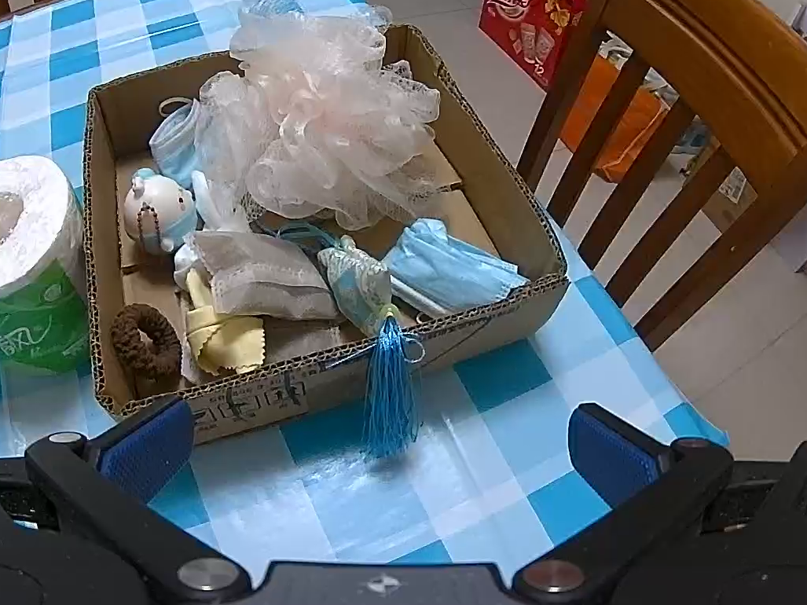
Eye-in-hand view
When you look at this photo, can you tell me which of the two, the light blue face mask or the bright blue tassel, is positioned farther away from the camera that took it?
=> The light blue face mask
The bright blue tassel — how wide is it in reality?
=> Around 2.5 centimetres
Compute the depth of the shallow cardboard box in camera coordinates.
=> Around 31.1 centimetres
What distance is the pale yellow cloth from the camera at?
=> Around 29.7 centimetres
